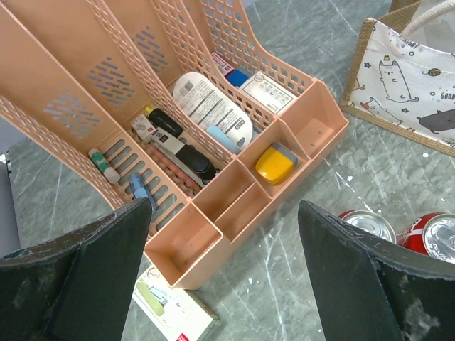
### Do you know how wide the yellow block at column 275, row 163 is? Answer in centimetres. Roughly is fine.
About 5 centimetres.

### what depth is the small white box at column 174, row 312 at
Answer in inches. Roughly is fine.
About 14 inches.

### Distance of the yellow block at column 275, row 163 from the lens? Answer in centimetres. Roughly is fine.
About 39 centimetres.

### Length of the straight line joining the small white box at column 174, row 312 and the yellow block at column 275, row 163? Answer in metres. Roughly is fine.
About 0.23 metres.

